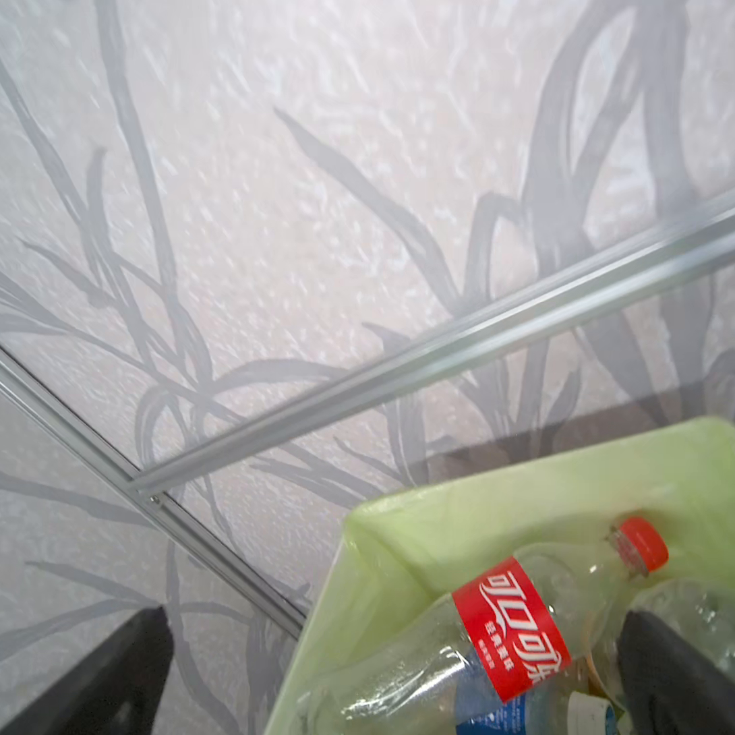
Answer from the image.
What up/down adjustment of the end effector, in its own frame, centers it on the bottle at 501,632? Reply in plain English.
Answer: Go 16.5 centimetres down.
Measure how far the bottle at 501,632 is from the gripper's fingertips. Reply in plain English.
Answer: approx 21.2 centimetres
